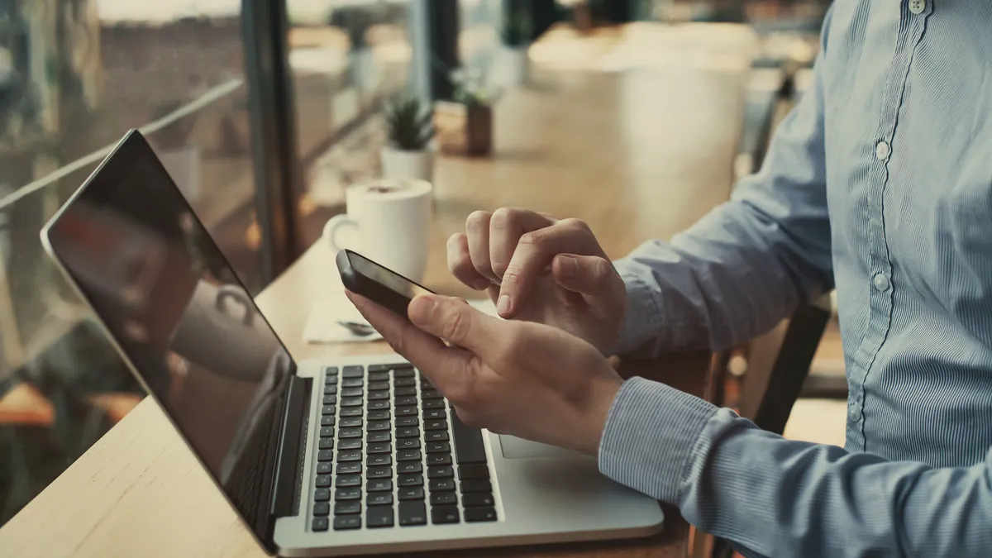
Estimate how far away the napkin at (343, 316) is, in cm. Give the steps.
Endpoints: (309, 315), (496, 315)
Real size ≈ 19.7 cm
Apparent size = 496 − 309 = 187 px
Focal length ≈ 930 px
Depth = focal length × real size ÷ apparent size = 930 × 19.7 ÷ 187 = 98.0 cm
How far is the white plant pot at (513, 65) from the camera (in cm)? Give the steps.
Endpoints: (514, 46), (514, 85)
Real size ≈ 10.4 cm
Apparent size = 85 − 46 = 39 px
Depth = focal length × real size ÷ apparent size = 930 × 10.4 ÷ 39 = 248.0 cm
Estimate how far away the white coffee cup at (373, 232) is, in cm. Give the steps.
Endpoints: (323, 230), (430, 230)
Real size ≈ 12.1 cm
Apparent size = 430 − 323 = 107 px
Depth = focal length × real size ÷ apparent size = 930 × 12.1 ÷ 107 = 105.2 cm
